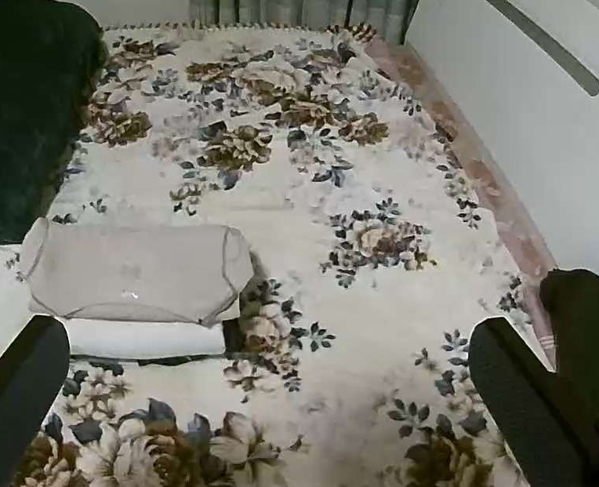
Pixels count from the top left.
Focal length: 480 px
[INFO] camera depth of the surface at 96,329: 70.0 centimeters
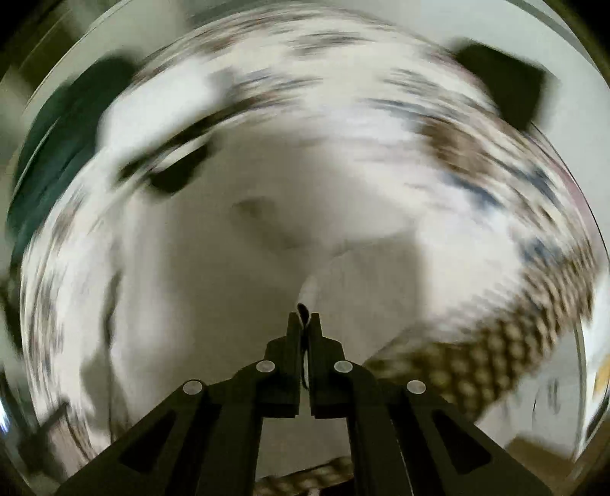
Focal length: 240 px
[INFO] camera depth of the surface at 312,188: 15.2 centimeters
